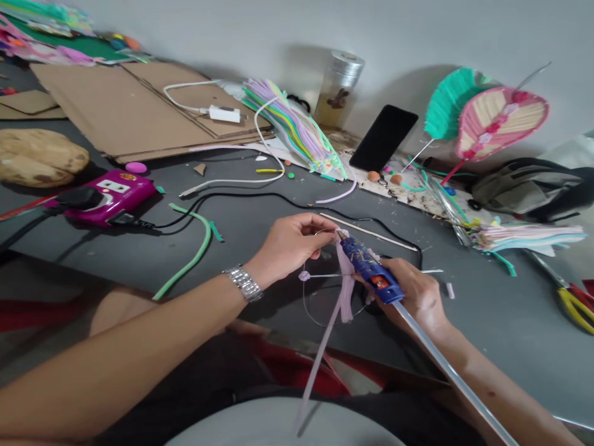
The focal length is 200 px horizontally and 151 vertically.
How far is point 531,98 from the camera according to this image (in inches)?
12.91

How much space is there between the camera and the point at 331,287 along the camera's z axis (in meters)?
0.29

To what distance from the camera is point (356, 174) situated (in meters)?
0.43

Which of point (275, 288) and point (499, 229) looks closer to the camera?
point (275, 288)

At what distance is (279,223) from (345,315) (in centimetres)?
18.2

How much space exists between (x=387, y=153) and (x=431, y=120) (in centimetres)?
11.5

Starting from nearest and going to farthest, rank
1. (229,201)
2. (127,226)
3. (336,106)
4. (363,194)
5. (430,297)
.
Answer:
1. (430,297)
2. (127,226)
3. (229,201)
4. (363,194)
5. (336,106)

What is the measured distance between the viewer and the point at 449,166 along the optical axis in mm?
473

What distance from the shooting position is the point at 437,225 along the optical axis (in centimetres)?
40.3

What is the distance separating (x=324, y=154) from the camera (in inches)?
15.02

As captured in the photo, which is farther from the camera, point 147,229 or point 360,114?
point 360,114

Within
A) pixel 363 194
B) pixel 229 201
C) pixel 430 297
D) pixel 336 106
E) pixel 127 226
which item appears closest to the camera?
pixel 430 297

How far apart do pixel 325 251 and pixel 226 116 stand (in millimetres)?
397

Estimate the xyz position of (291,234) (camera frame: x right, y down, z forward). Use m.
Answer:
(-0.005, 0.018, 0.238)

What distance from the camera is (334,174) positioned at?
41.8 cm

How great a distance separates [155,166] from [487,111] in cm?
62.2

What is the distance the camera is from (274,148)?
17.00 inches

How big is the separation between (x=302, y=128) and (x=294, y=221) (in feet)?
0.91

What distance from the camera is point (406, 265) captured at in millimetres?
227

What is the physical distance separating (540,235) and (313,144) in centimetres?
53.3

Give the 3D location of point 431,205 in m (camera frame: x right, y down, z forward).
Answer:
(0.298, -0.052, 0.417)

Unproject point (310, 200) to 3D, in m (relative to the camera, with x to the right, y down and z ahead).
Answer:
(0.028, -0.056, 0.374)

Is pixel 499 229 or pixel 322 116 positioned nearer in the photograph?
pixel 499 229
